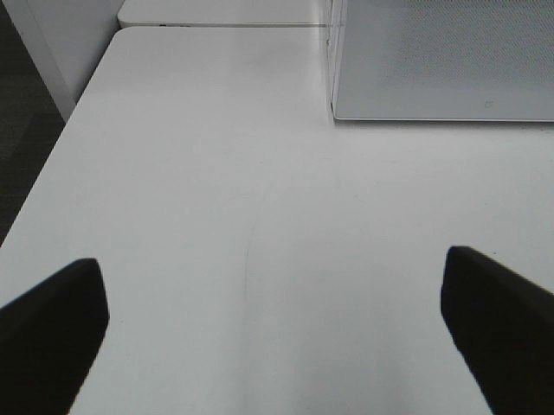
left-right and up-down from the gripper's centerline to the microwave at pixel <409, 60>: right 0.146 m, up 0.038 m
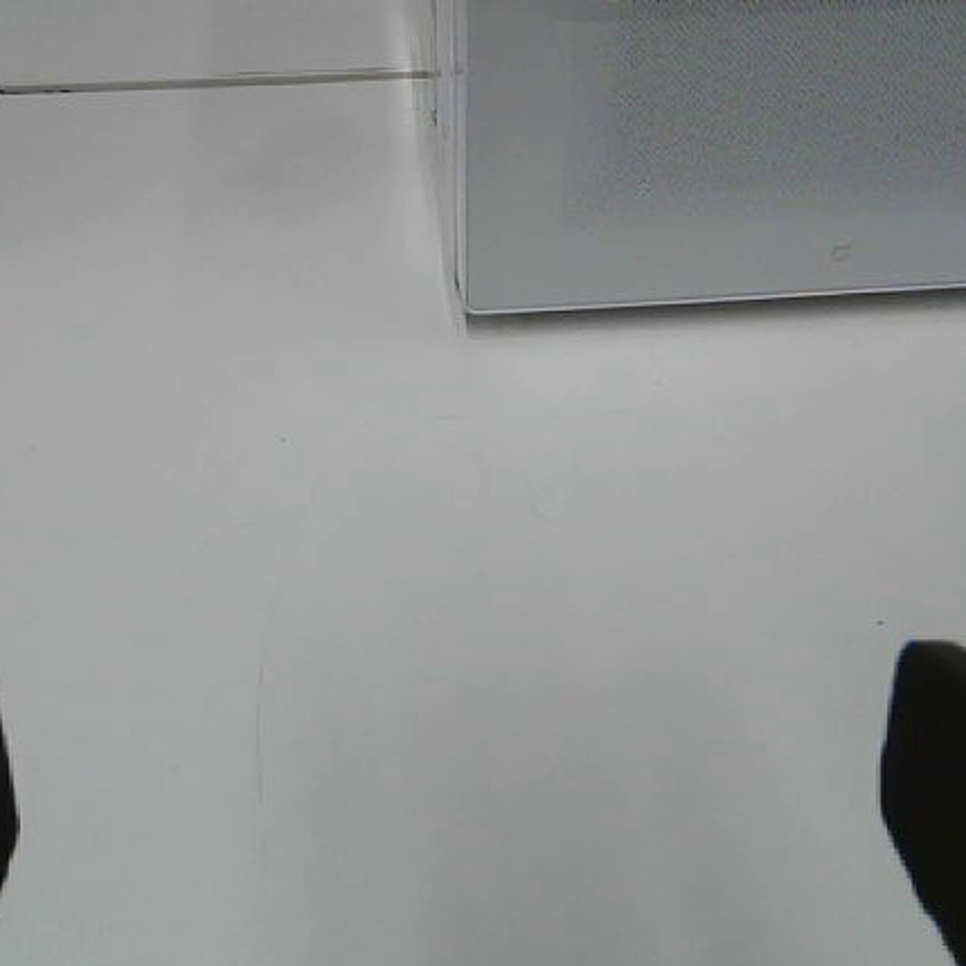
left-right and up-down from the gripper's centerline to the microwave at pixel <647, 151>: right 0.088 m, up 0.039 m
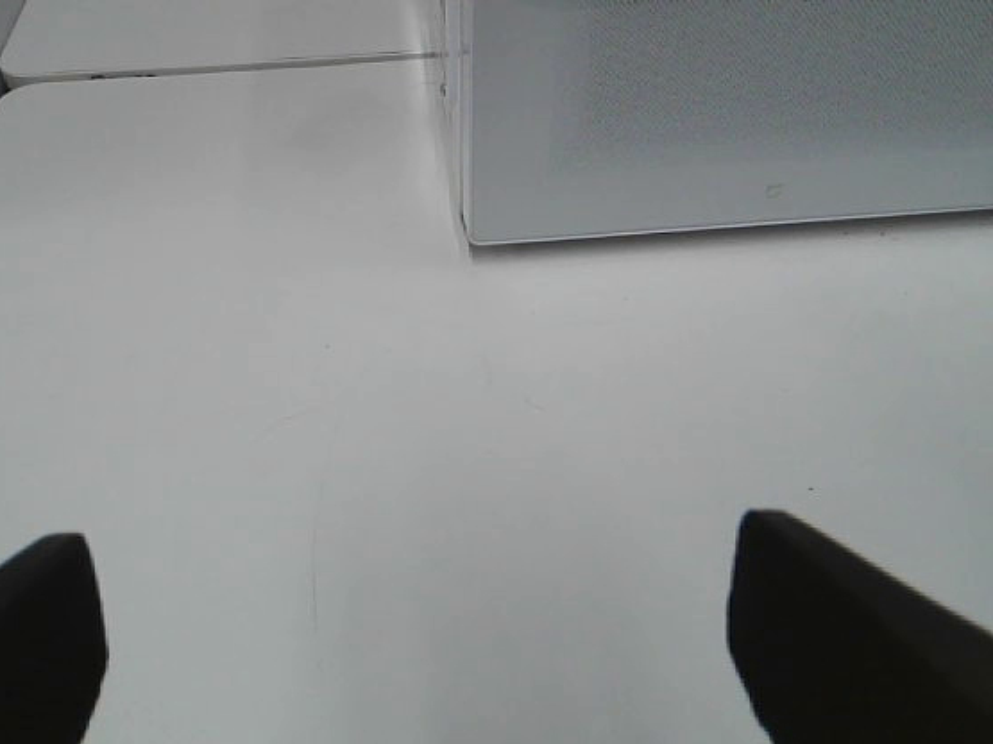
left-right and up-down from the gripper's centerline to the microwave at pixel <605, 117>: right 0.104 m, up 0.041 m
